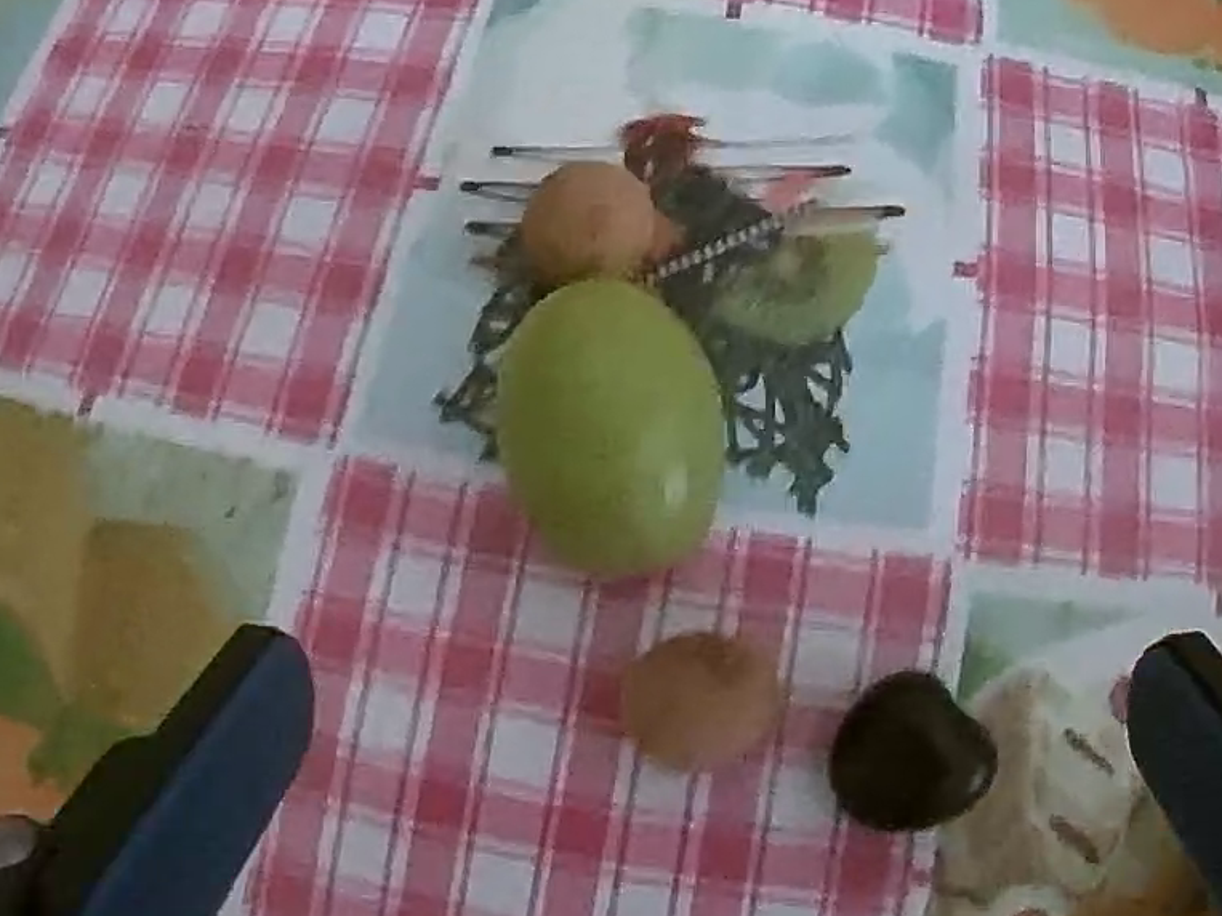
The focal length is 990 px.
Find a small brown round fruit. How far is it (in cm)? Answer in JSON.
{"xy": [699, 702], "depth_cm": 15.3}
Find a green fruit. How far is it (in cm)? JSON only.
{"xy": [611, 405], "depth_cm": 15.5}
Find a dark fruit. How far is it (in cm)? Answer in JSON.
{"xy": [913, 759], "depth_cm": 15.1}
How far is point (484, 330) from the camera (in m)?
0.20
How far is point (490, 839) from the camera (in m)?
0.16
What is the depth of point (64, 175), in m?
0.20
